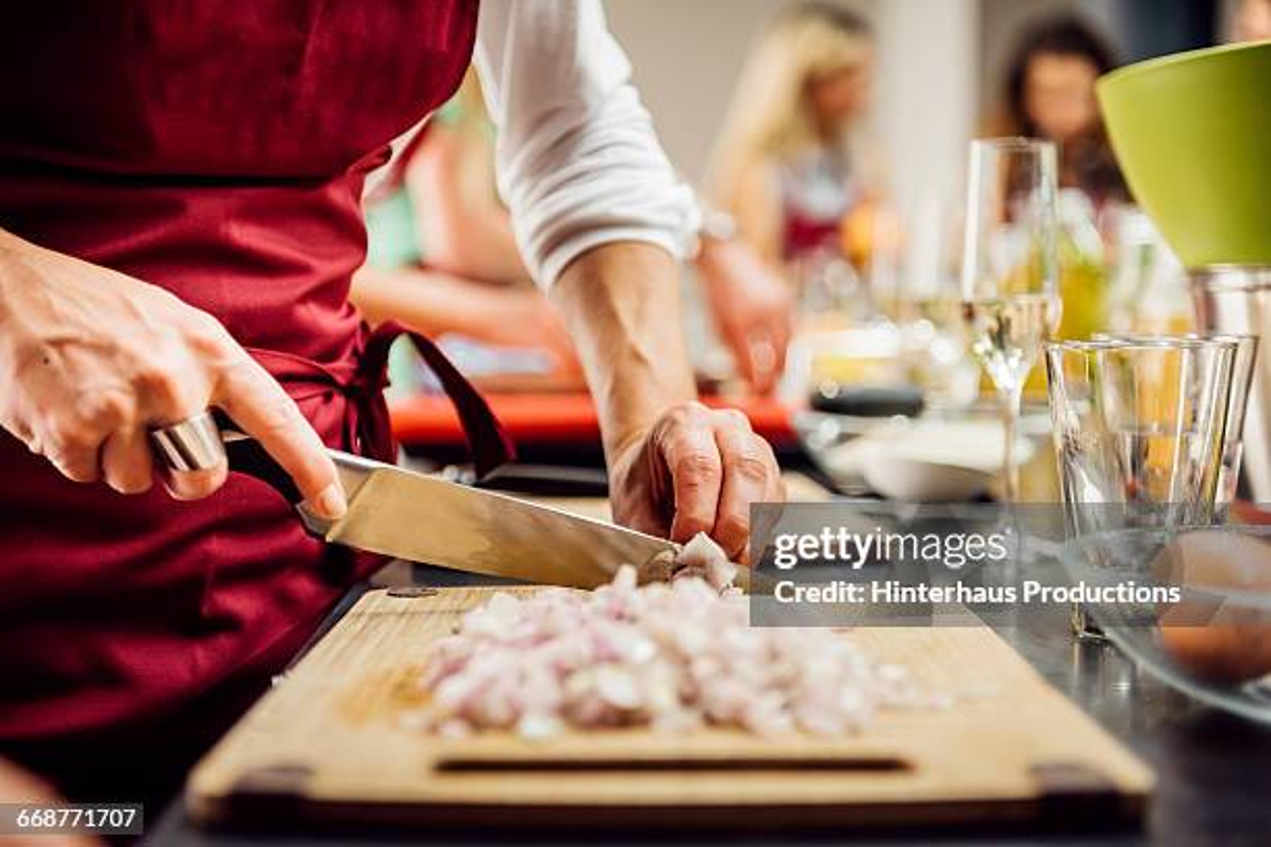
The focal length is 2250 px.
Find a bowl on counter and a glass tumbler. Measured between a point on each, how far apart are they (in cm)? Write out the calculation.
Bowl on counter: at (923, 459), depth: about 143.7 cm
Glass tumbler: at (1139, 432), depth: about 106.9 cm
Difference in the image plane: about 5.9 cm
Depth difference = 143.7 - 106.9 = 36.8 cm
Total distance = sqrt(difference in the image plane^2 + depth difference^2) = sqrt(5.9^2 + 36.8^2) = 37.3 cm
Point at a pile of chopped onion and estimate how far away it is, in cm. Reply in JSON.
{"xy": [648, 661], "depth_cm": 92.8}
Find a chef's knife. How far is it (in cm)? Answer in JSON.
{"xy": [453, 524], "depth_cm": 110.3}
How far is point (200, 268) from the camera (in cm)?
116.2
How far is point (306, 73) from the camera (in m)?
1.178
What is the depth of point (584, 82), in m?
1.388
